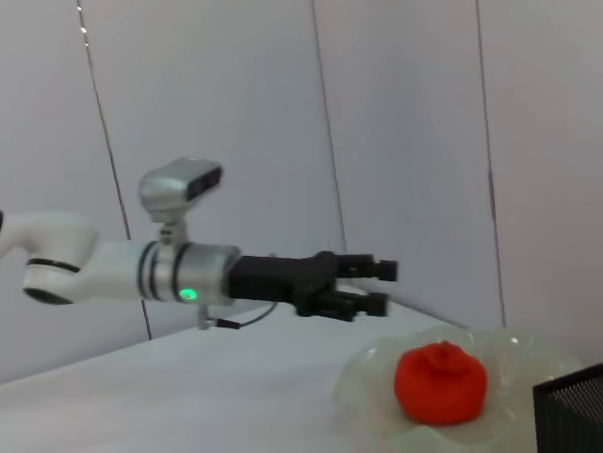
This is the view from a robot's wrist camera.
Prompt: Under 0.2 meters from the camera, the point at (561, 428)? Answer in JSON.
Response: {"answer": false}

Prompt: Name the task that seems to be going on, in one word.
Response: Grasping

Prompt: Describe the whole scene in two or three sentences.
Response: A robot arm with a camera mounted on top and a glowing green light extends from the left over a white table, its black two-fingered gripper open. To the right, a round red object that looks like a fruit or vegetable sits in a pale, wavy-edged translucent bowl, with a black ridged or mesh object at the lower right edge. Plain whitish panels with vertical seams form the background.

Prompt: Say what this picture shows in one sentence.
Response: A white and silver robot arm with a black gripper reaches across a white table near a pale translucent bowl holding a round red object.

